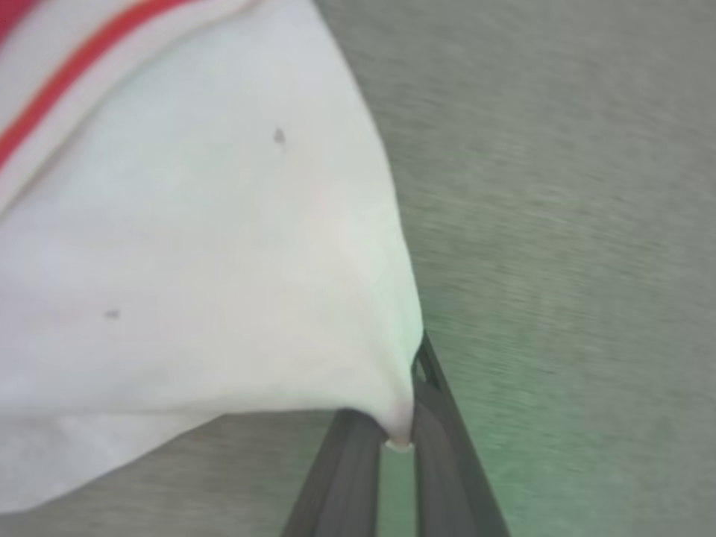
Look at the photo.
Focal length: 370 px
Operator: How far off is the surface at column 531, row 186 from the surface at column 532, row 205?
Robot: 6 millimetres
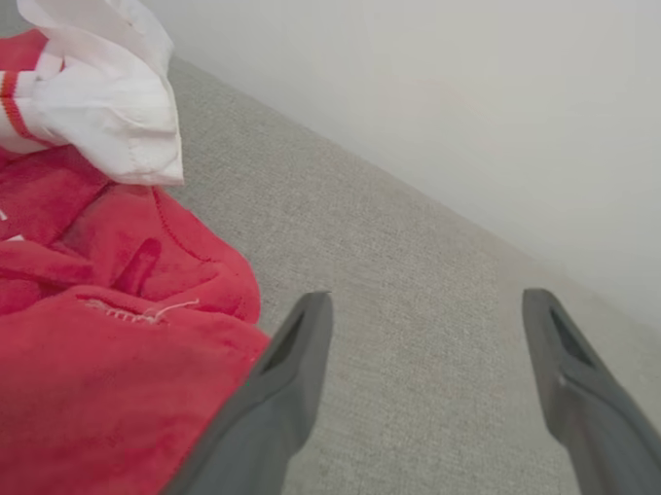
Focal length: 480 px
Operator: How far off is the surface at column 395, row 187 from the surface at column 23, row 219?
Robot: 266 millimetres
